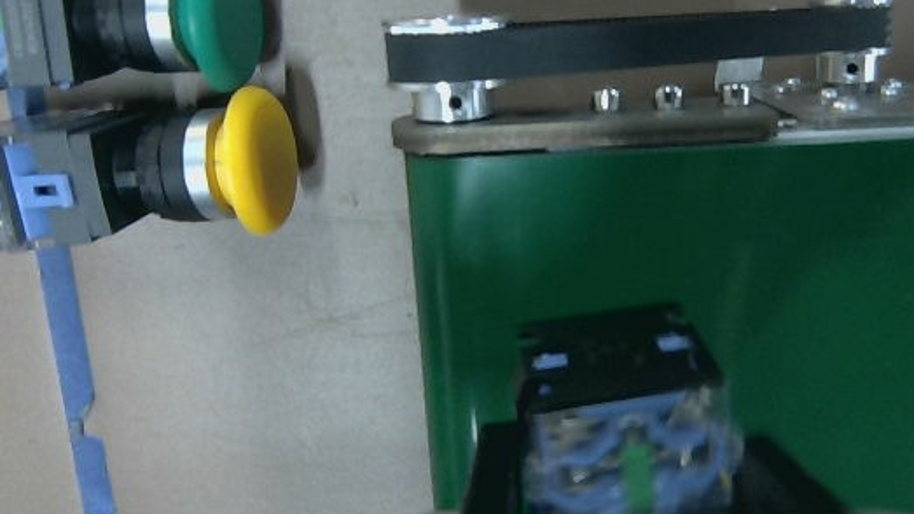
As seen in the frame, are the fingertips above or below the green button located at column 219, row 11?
Below.
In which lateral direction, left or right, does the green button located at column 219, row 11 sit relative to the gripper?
Left.
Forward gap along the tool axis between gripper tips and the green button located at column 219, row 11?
~50 millimetres.
